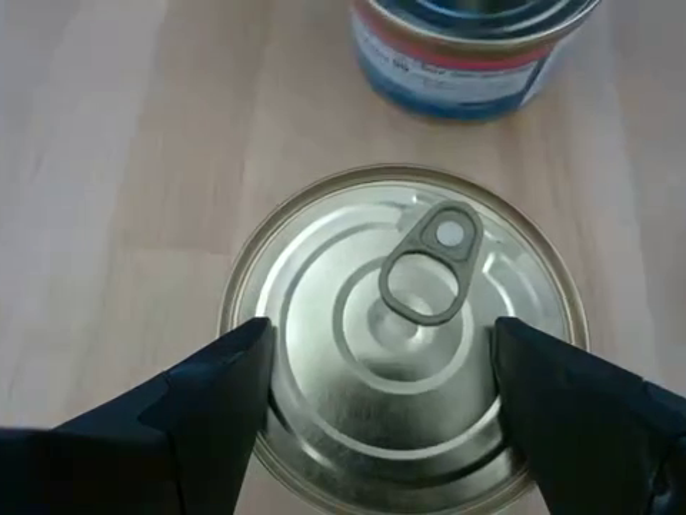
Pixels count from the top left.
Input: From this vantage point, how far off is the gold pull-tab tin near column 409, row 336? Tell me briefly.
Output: Approximately 11 centimeters.
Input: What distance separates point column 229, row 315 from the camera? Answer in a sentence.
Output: Its depth is about 12 centimeters.
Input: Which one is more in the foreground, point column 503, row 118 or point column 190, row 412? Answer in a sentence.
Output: It looks like point column 190, row 412 is nearer.
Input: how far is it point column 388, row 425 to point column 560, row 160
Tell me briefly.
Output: About 10 centimeters.
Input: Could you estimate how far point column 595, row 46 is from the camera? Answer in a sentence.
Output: I'd say 16 centimeters.
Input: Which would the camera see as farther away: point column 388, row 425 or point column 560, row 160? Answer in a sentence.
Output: The farther one is point column 560, row 160.
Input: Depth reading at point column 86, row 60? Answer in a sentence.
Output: It's 17 centimeters away.
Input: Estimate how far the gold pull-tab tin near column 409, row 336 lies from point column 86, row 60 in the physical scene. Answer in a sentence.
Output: They're about 16 centimeters apart.
